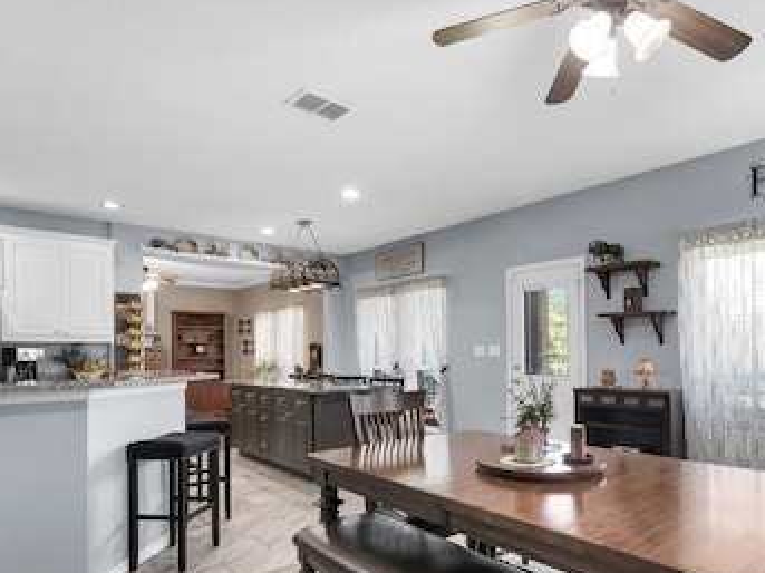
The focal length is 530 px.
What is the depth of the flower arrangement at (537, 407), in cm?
198.6
